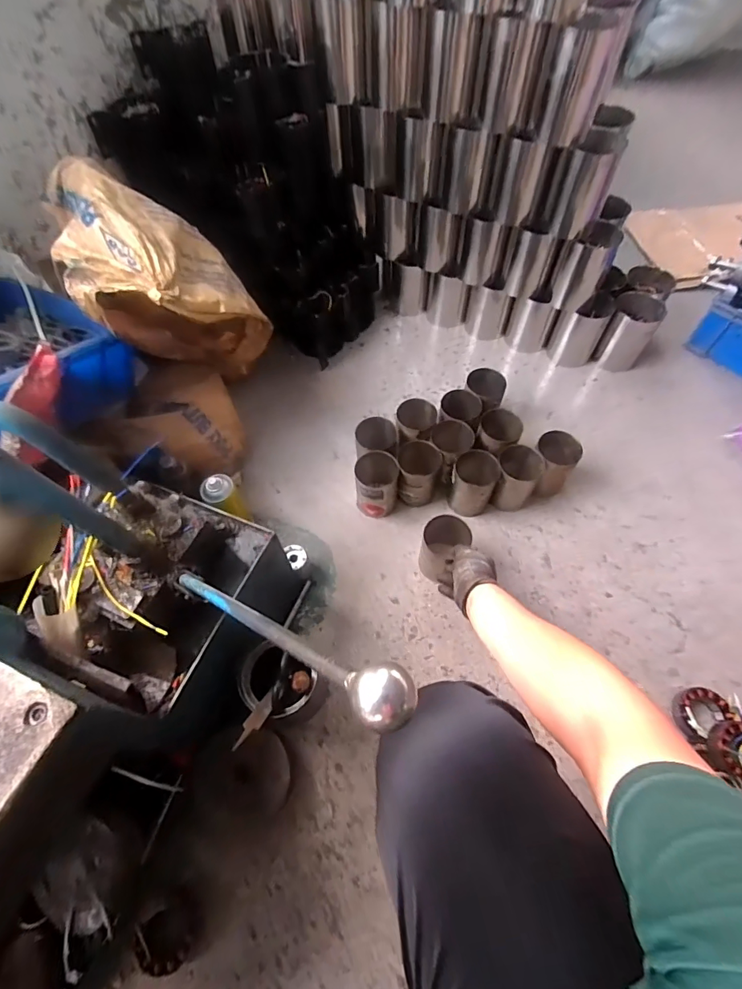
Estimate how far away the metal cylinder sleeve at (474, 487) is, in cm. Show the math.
Edge pixels: (474, 449), (474, 517)
Actual span ≈ 14.6 cm
Span in the image = 517 - 449 = 68 px
Focal length ≈ 440 px
Depth = focal length × actual span / span in the image = 440 × 14.6 / 68 = 94.5 cm
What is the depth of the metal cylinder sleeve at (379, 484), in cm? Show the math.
Edge pixels: (376, 450), (376, 518)
Actual span ≈ 14.6 cm
Span in the image = 518 - 450 = 68 px
Depth = focal length × actual span / span in the image = 440 × 14.6 / 68 = 94.5 cm
